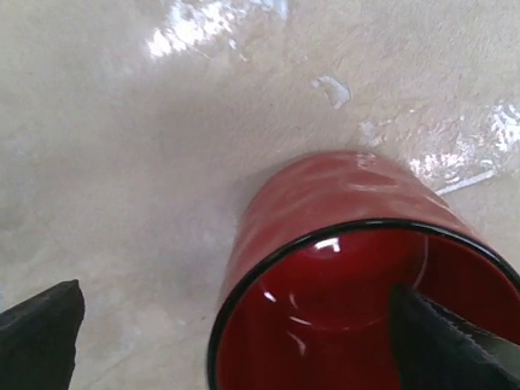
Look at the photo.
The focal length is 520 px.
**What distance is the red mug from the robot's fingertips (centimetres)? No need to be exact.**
Distance from the claw tips to the red mug is estimated at 4 cm.

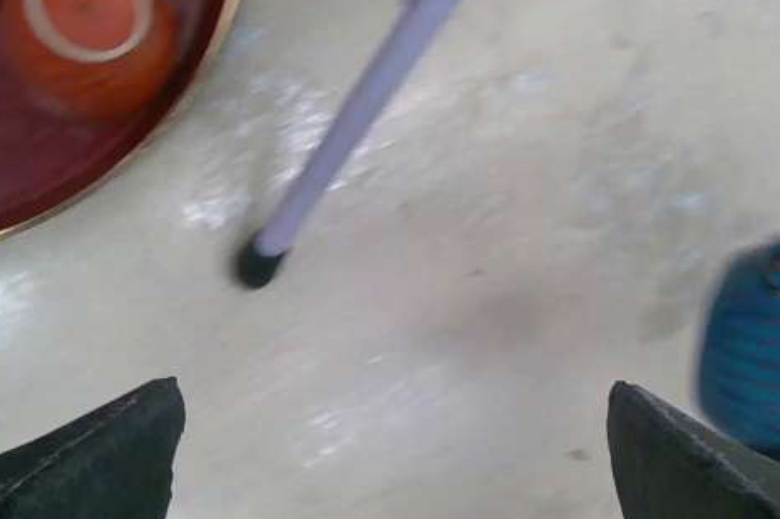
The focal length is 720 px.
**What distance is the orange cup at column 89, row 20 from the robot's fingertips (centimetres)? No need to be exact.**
Distance from the claw tips to the orange cup at column 89, row 20 is estimated at 19 cm.

